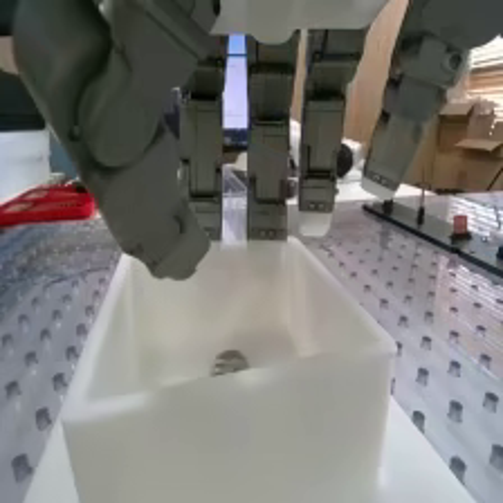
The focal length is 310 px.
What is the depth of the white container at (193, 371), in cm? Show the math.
Real size: about 10.8 cm
Edges: (77, 371), (391, 371)
Apparent size = 391 - 77 = 314 px
Distance from the camera = focal length * real size / apparent size = 310 * 10.8 / 314 = 10.7 cm
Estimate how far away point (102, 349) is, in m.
0.114
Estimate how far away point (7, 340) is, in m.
0.222
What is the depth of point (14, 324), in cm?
23.9
